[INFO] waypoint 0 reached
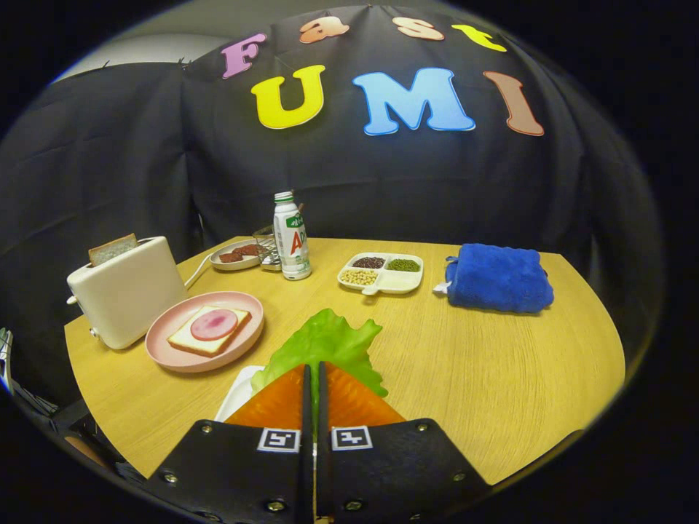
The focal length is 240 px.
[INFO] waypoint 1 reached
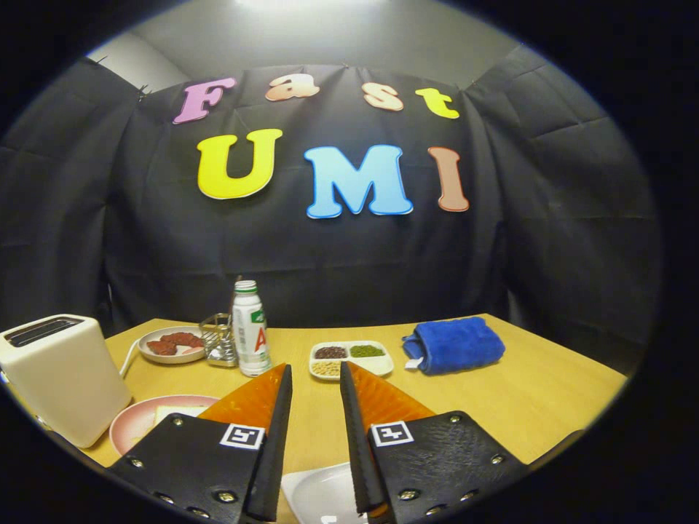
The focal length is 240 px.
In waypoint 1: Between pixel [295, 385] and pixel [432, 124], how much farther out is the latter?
By about 40.6 centimetres.
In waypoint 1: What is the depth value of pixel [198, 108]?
That's 64.2 centimetres.
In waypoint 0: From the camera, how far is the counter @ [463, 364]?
Looks like 24.1 centimetres.
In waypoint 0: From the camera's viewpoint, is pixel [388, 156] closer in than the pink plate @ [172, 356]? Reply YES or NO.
NO
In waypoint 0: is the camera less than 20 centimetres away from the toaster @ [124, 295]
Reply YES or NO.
NO
